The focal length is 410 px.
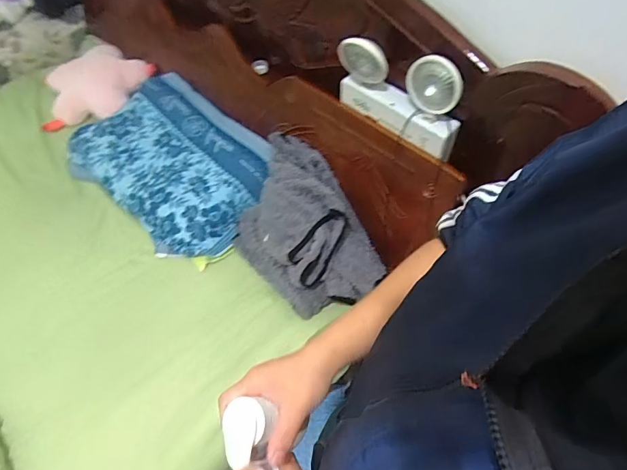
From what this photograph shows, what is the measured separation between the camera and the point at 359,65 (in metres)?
0.799

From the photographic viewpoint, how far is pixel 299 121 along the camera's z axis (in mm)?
999

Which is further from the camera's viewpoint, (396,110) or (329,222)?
(329,222)

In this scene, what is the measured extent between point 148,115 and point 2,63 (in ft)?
1.993

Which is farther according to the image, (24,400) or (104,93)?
(104,93)

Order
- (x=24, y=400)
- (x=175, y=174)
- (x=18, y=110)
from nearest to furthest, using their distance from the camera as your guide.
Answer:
1. (x=24, y=400)
2. (x=175, y=174)
3. (x=18, y=110)

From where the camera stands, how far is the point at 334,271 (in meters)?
0.871

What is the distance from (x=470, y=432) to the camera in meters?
0.183

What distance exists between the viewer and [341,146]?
0.944 m

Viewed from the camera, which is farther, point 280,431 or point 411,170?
point 411,170

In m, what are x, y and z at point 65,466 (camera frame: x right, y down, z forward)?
(-0.457, 0.427, 0.707)

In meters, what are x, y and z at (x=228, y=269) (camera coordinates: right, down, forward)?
(-0.206, 0.085, 0.982)

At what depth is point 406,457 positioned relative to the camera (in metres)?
0.205

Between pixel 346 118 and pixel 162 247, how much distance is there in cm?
54.5

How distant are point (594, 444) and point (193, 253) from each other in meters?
0.948

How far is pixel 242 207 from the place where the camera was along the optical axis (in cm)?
105.5

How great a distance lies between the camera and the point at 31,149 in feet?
3.838

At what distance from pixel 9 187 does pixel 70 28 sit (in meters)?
0.672

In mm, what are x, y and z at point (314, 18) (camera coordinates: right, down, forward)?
(1, -460, 916)

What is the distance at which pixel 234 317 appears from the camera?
0.917 metres

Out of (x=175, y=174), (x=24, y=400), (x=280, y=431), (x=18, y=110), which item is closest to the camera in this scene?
(x=280, y=431)

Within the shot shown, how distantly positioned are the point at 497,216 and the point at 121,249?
94.8 cm

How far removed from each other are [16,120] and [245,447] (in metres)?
1.332
